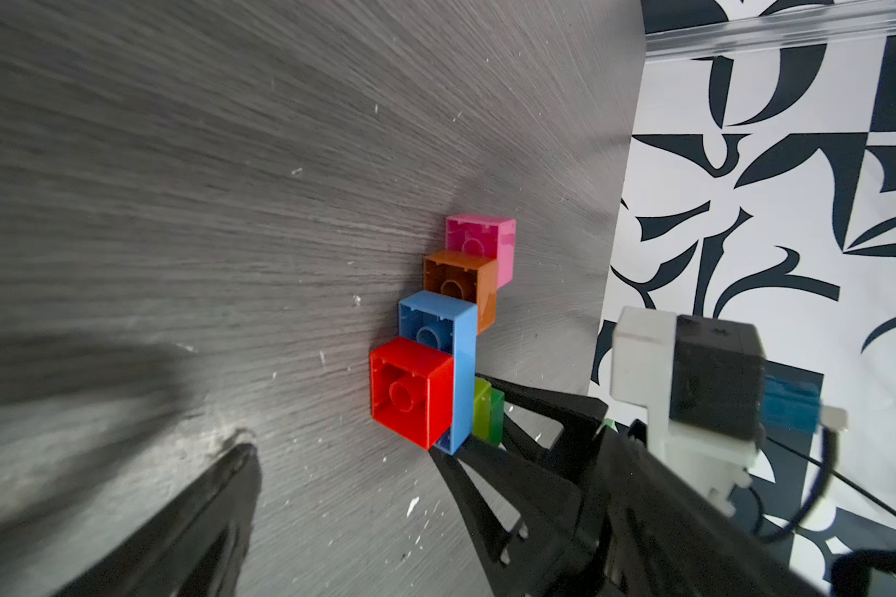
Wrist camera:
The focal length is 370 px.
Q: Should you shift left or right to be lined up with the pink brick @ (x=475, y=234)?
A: right
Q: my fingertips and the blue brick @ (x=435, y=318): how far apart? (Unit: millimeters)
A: roughly 66mm
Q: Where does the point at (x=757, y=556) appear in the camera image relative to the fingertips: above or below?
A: below
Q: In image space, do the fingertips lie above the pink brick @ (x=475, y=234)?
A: no
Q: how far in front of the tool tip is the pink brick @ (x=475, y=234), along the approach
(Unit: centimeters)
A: roughly 10.4cm
